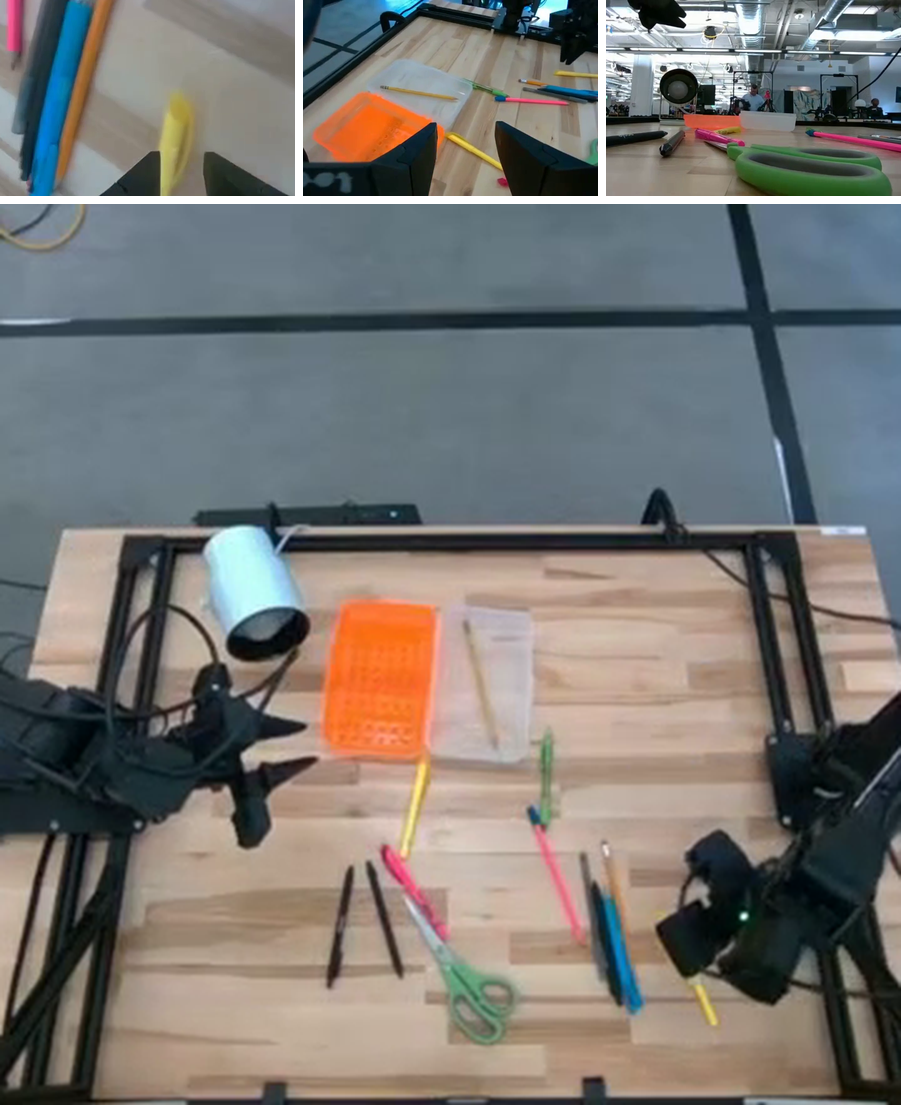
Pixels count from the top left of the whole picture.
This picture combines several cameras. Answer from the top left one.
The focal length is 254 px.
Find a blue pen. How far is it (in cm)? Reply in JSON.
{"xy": [59, 100], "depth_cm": 14.8}
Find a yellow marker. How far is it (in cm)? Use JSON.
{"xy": [174, 144], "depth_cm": 13.7}
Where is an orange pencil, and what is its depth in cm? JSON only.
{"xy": [89, 65], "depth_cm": 14.5}
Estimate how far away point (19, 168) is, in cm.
18.3
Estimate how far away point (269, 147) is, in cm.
12.9
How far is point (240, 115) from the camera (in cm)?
13.0
